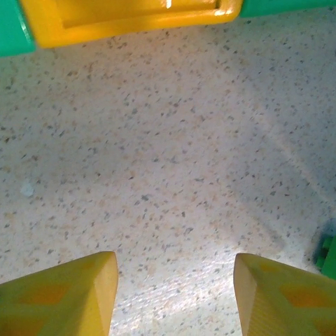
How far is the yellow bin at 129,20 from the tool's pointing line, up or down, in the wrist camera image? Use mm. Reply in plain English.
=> Viewed through the wrist-mounted camera, the yellow bin at 129,20 is displaced vertically from the gripper's boresight by 77 mm up.
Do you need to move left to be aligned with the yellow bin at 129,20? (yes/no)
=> yes
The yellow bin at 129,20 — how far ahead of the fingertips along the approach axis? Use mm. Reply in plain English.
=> Along the tool axis, the yellow bin at 129,20 sits beyond the tool tip by 102 mm.
